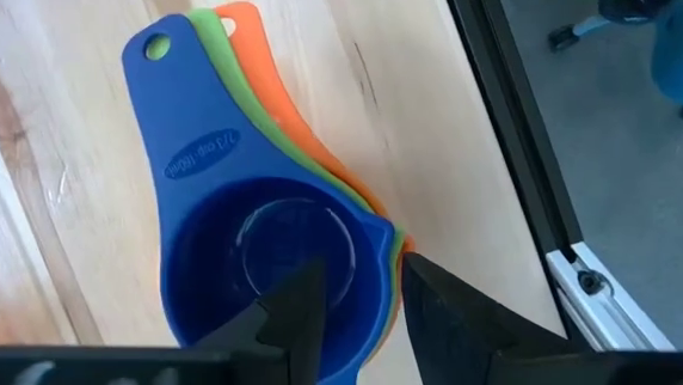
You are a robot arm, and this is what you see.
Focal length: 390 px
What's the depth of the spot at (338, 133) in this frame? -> 7.2 inches
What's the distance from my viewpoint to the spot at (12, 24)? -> 7.3 inches
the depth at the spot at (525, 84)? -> 7.1 inches
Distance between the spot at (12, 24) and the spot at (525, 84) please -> 9.7 inches
